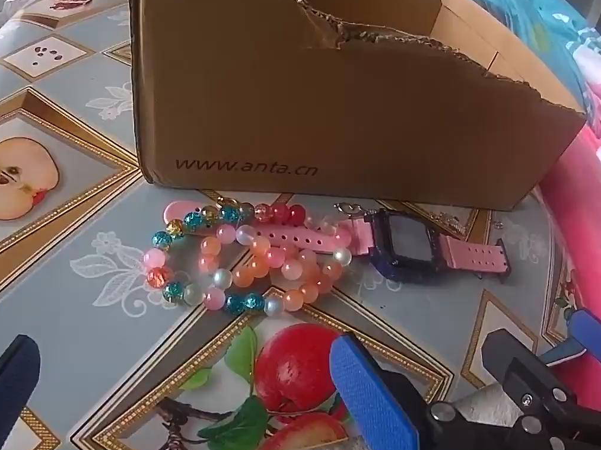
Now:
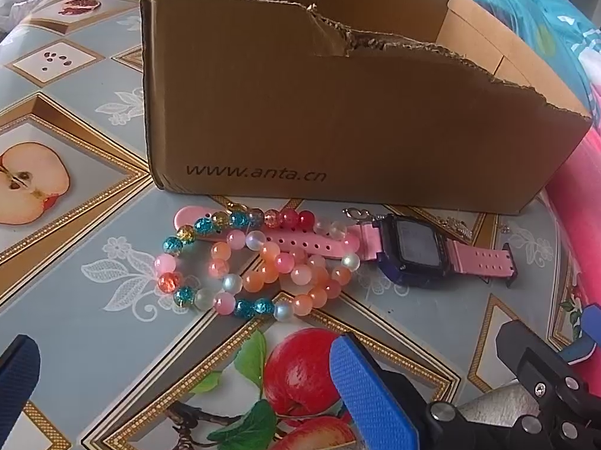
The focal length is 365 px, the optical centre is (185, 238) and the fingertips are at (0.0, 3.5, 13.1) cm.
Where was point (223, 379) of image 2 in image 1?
[213, 375]
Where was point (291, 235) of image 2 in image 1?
[281, 229]
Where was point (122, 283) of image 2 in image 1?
[111, 278]
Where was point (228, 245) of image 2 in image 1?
[218, 240]
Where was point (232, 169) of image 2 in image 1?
[222, 163]
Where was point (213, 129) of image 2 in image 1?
[200, 122]
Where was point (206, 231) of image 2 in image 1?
[196, 225]
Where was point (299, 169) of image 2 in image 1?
[290, 164]
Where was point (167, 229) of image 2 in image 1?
[156, 223]
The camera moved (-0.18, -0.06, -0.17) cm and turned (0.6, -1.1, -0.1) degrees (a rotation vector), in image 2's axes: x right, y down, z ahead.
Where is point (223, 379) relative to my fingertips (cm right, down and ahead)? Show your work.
Same point in image 1: (213, 375)
Lens distortion: small
Without the rotation = (213, 375) rotated by (-0.6, 1.1, 0.1) degrees = (220, 380)
Parallax in x = 220 − 223 = -3 px, too small to triangulate
Depth ≈ 14.9 cm
Right of the camera ≈ 1.6 cm
Down from the camera ≈ 6.1 cm
Offset = (right, down, depth) − fingertips = (1.6, 6.1, 14.9) − (0.0, 3.5, 13.1) = (1.6, 2.6, 1.8) cm
Would the fingertips close on that exact spot? no
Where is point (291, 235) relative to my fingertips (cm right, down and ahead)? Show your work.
Same point in image 1: (281, 229)
Lens distortion: small
Without the rotation = (281, 229) rotated by (-0.6, 1.1, 0.1) degrees = (289, 233)
Parallax in x = 289 − 291 = -2 px, too small to triangulate
Depth ≈ 18.4 cm
Right of the camera ≈ 5.5 cm
Down from the camera ≈ -0.2 cm
Offset = (right, down, depth) − fingertips = (5.5, -0.2, 18.4) − (0.0, 3.5, 13.1) = (5.5, -3.7, 5.3) cm
Would the fingertips close on that exact spot? no
